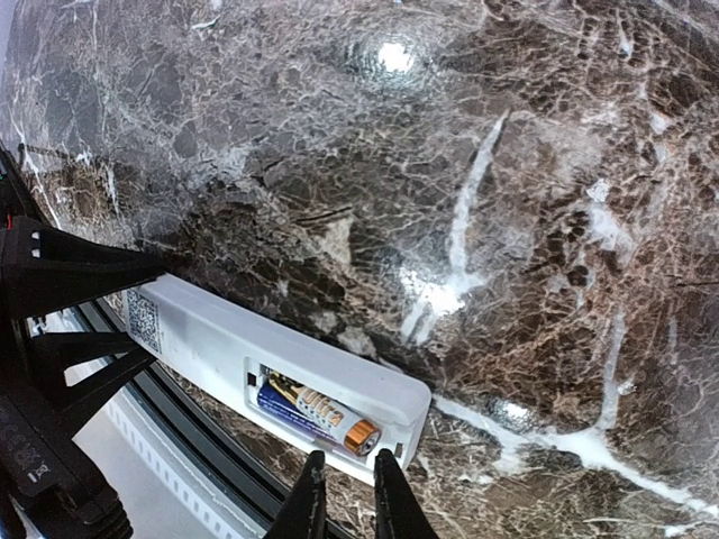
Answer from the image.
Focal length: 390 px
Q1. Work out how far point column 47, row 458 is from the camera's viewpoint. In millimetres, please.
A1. 67 mm

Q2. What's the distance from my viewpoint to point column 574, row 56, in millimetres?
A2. 75 mm

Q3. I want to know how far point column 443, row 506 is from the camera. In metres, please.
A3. 0.126 m

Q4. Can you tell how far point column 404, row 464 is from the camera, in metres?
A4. 0.111 m

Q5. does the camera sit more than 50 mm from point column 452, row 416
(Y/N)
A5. Y

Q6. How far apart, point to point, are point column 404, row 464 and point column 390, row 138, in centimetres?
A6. 9.9 cm

